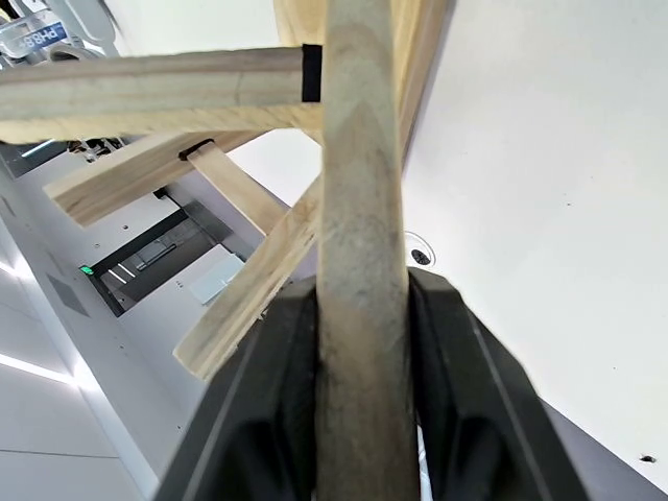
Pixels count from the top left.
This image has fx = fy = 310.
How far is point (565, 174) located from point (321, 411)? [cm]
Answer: ~22.3cm.
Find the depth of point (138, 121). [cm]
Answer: ~12.0cm.
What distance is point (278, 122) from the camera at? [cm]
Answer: ~12.3cm.
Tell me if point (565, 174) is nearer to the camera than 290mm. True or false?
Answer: True.
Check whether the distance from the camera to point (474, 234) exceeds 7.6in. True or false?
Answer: True.
